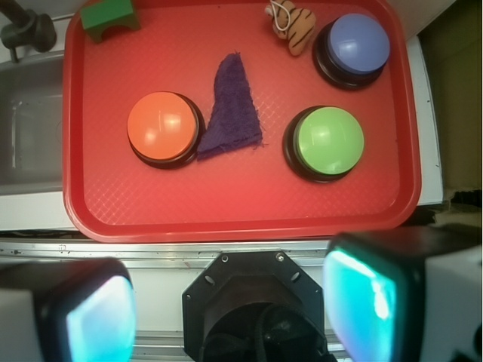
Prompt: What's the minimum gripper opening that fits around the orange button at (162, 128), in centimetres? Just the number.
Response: 7.8

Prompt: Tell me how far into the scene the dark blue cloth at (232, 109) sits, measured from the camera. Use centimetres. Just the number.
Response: 28.2

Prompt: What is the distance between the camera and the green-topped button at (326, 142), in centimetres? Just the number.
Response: 26.1

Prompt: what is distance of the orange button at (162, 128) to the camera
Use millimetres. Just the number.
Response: 261

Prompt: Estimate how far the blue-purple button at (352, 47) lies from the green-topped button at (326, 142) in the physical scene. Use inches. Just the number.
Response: 4.3

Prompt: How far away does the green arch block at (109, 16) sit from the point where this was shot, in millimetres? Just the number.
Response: 273

